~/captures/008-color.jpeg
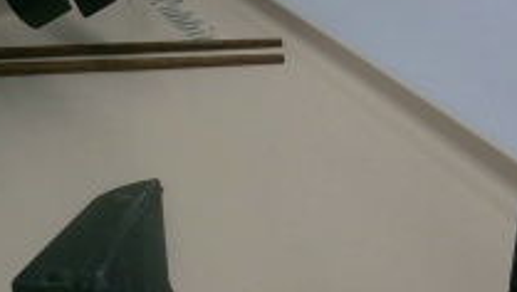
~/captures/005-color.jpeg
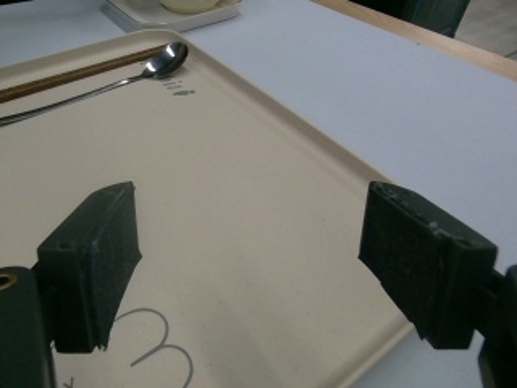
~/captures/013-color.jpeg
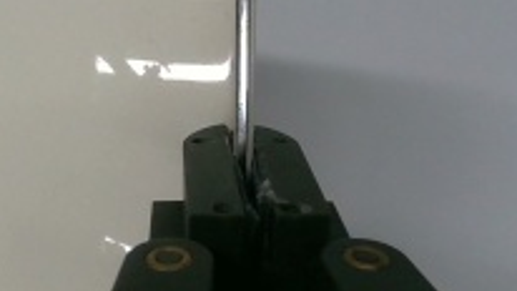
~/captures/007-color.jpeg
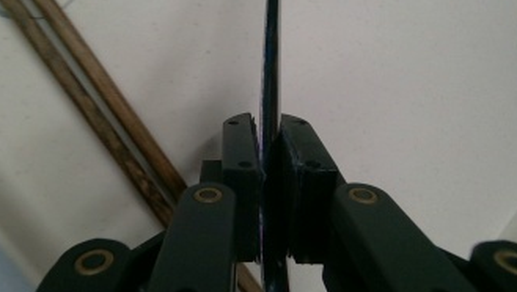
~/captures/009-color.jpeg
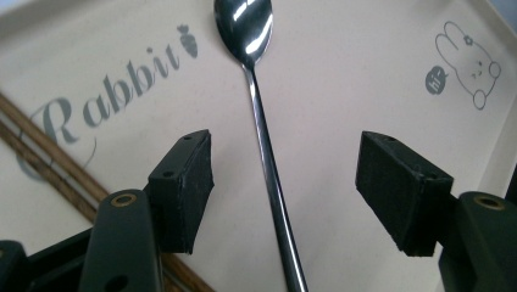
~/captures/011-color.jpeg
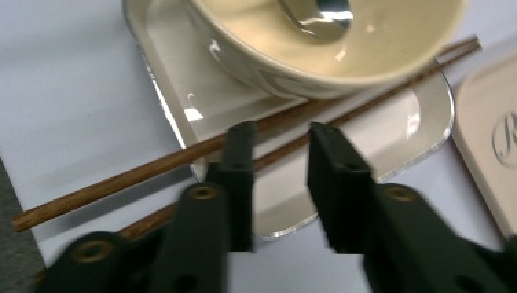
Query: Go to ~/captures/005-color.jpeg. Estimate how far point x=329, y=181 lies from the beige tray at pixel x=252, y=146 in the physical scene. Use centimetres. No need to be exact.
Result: The vector from the beige tray at pixel x=252, y=146 to point x=329, y=181 has a length of 6 centimetres.
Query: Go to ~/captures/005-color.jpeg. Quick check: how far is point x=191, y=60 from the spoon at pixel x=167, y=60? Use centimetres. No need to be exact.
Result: Point x=191, y=60 and the spoon at pixel x=167, y=60 are 3 centimetres apart.
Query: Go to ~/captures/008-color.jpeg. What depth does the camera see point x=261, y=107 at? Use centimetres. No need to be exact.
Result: The distance from the camera to point x=261, y=107 is 28 centimetres.
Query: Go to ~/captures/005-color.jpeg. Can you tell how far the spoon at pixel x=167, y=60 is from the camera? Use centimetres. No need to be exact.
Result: Measured from the camera, the spoon at pixel x=167, y=60 is 33 centimetres away.
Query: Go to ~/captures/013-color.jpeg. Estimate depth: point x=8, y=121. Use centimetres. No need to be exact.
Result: The camera is separated from point x=8, y=121 by 12 centimetres.
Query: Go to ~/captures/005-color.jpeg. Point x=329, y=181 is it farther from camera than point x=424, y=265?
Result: Yep.
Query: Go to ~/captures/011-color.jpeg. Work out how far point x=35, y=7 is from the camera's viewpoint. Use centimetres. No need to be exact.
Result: Point x=35, y=7 has a depth from the camera of 15 centimetres.
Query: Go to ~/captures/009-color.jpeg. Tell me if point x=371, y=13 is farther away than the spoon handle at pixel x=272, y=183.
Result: Yep.
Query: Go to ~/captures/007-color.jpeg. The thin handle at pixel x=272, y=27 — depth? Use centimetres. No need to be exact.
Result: From the lens, the thin handle at pixel x=272, y=27 is about 10 centimetres away.
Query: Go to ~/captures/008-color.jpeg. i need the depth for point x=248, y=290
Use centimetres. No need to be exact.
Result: The picture puts point x=248, y=290 at a depth of 20 centimetres.
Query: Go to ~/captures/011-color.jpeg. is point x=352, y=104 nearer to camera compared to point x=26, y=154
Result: Nope.
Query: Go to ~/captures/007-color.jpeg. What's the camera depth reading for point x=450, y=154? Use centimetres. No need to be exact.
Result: The picture puts point x=450, y=154 at a depth of 17 centimetres.
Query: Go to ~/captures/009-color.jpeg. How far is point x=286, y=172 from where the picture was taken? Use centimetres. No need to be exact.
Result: From the lens, point x=286, y=172 is about 15 centimetres away.
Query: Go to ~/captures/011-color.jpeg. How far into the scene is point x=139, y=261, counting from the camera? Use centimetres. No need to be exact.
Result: The distance between the lens and point x=139, y=261 is 7 centimetres.
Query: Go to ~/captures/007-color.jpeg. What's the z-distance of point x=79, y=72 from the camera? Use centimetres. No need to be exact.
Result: The depth of point x=79, y=72 is 9 centimetres.
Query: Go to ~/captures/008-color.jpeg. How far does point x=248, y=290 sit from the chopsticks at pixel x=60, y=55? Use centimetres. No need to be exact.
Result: Going straight from the chopsticks at pixel x=60, y=55 to point x=248, y=290 covers 20 centimetres.
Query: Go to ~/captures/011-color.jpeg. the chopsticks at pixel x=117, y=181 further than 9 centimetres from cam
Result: Yep.
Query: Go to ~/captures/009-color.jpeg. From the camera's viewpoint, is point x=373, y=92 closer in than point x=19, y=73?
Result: Nope.
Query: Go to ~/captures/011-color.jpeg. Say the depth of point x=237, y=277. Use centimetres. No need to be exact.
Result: The depth of point x=237, y=277 is 15 centimetres.
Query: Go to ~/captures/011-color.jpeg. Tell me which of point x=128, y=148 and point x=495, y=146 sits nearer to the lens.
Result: Of point x=128, y=148 and point x=495, y=146, the one in front from the camera's view is point x=128, y=148.
